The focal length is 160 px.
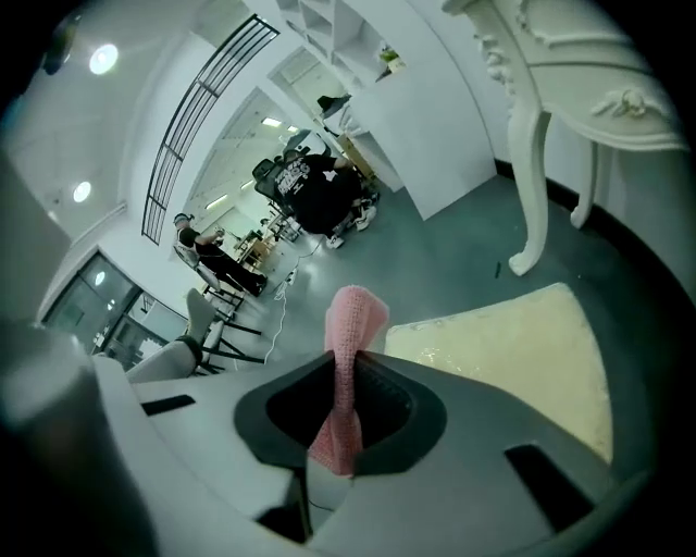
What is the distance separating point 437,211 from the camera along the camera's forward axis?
883 mm

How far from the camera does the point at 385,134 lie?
2.008 ft

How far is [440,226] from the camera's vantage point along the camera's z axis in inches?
31.91

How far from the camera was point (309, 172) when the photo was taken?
1012 mm

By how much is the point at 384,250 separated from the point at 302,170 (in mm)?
780

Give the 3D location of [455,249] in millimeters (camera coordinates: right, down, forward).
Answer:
(510, -103, 679)

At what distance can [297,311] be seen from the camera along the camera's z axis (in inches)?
51.18

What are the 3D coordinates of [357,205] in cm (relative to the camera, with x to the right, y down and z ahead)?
(9.3, -54.2, 127.3)

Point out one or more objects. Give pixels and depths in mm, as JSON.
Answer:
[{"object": "cloth", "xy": [352, 327], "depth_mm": 96}]

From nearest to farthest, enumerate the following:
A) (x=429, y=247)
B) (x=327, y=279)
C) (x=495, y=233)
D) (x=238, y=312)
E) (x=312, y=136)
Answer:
(x=495, y=233) < (x=429, y=247) < (x=327, y=279) < (x=312, y=136) < (x=238, y=312)

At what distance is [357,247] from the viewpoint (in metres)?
1.258

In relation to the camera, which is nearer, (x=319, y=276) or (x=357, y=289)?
(x=357, y=289)

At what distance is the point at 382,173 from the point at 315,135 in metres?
1.255

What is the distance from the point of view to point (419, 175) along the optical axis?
74.4 centimetres

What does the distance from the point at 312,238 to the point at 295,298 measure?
944 mm

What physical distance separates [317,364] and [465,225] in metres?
0.921

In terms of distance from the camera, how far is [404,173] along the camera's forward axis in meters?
0.739

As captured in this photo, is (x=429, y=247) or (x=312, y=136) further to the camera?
(x=312, y=136)
